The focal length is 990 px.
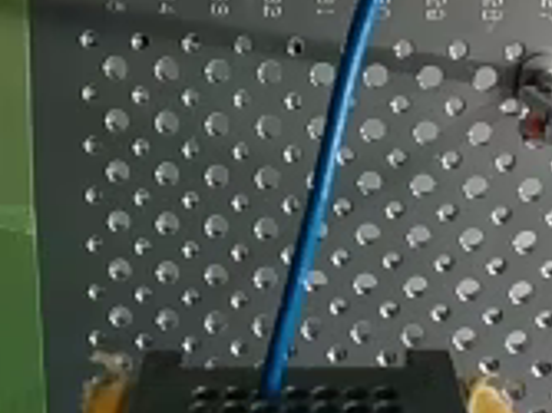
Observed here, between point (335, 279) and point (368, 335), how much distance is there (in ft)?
0.091

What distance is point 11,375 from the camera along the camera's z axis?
1.367 ft

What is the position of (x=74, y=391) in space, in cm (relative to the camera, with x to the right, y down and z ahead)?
(-8.5, 7.8, 41.4)

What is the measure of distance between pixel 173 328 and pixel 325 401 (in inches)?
11.44

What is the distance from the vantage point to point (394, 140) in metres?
0.377

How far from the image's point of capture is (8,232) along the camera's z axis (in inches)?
15.94

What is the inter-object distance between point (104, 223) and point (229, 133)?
0.063 m

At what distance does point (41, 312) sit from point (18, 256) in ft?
0.082

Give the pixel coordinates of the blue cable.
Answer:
(332, 160)

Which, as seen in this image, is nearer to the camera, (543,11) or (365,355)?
(543,11)

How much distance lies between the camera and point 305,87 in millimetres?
378

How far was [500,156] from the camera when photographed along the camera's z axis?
37.6cm

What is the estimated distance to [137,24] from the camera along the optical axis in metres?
0.382

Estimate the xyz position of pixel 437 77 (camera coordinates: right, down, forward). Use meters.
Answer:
(0.060, -0.047, 0.372)

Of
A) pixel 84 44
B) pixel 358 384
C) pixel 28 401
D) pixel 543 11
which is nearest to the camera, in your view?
pixel 358 384

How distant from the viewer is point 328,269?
38.9cm

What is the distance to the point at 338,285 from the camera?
15.35 inches

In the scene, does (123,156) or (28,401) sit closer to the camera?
(123,156)
